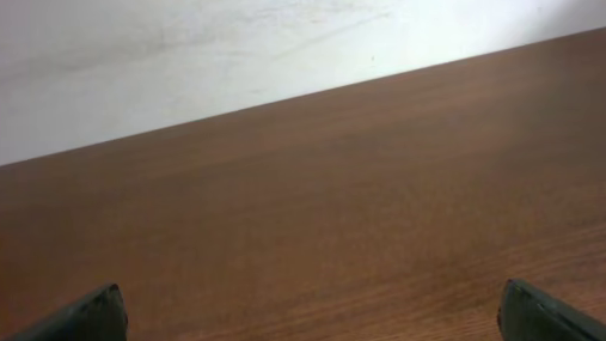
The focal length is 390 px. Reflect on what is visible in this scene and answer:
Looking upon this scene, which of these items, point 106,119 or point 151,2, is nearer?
point 151,2

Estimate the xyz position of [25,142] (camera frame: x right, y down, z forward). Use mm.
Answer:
(-440, -44, 625)

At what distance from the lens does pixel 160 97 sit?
0.603 meters

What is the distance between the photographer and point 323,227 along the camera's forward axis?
13.99 inches

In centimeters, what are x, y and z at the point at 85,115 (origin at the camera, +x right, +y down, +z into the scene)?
(-33.7, -8.5, 60.9)

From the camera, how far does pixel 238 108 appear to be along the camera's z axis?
623mm

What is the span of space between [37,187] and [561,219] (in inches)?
24.70

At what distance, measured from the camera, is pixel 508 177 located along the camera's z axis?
356mm

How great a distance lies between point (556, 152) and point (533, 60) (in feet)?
0.802

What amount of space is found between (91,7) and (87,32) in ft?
0.116

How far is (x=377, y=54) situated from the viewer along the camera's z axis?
1.949ft

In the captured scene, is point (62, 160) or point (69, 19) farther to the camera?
point (62, 160)

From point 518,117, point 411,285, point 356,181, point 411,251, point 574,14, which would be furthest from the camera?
point 574,14

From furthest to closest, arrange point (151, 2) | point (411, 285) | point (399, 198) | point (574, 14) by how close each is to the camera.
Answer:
point (574, 14) → point (151, 2) → point (399, 198) → point (411, 285)

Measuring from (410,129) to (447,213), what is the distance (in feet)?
0.511

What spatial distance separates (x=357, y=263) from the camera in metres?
0.311

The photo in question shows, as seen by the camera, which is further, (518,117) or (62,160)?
(62,160)

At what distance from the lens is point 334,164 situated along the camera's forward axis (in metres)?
0.439

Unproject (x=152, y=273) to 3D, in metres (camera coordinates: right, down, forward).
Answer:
(-0.136, 0.093, 0.355)

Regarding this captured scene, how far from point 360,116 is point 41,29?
0.454 meters

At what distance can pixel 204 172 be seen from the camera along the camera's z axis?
19.09 inches

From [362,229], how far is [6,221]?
44.5 cm

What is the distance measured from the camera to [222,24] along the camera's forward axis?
0.553 m
